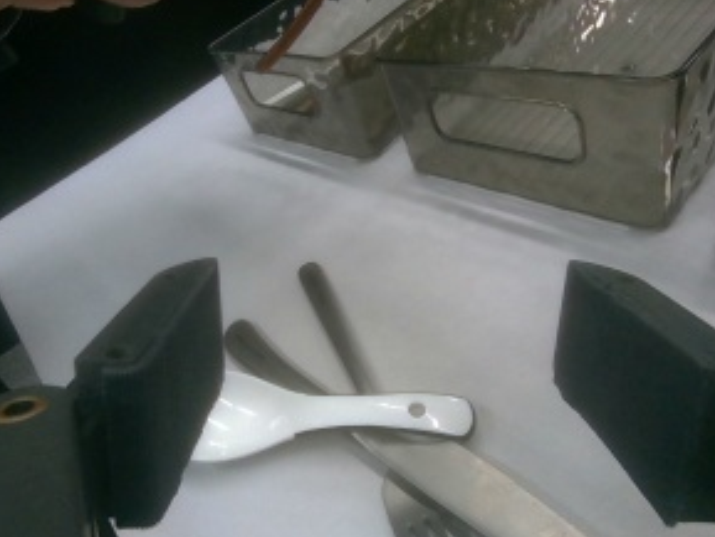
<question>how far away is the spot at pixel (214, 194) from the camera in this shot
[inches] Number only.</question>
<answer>15.8</answer>
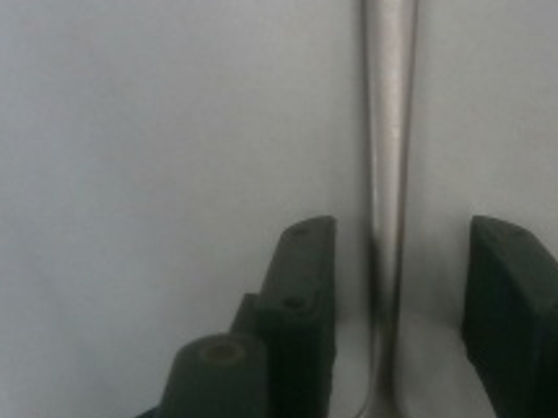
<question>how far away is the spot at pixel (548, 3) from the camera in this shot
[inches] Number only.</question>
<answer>4.0</answer>
